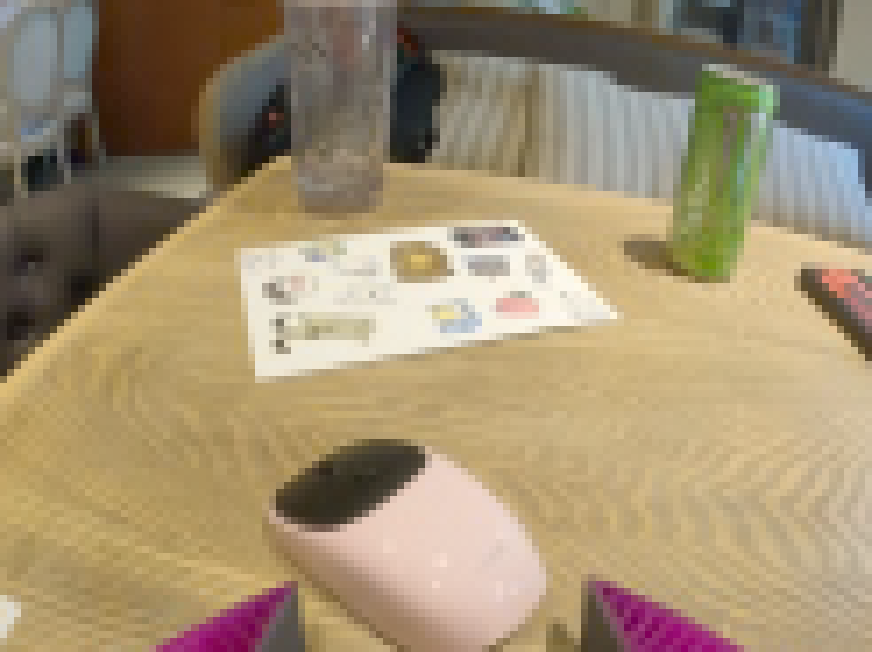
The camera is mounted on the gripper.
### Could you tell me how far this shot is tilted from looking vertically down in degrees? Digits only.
57

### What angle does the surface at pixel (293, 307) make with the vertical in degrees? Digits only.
89

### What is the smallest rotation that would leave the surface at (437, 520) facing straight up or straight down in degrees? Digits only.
11

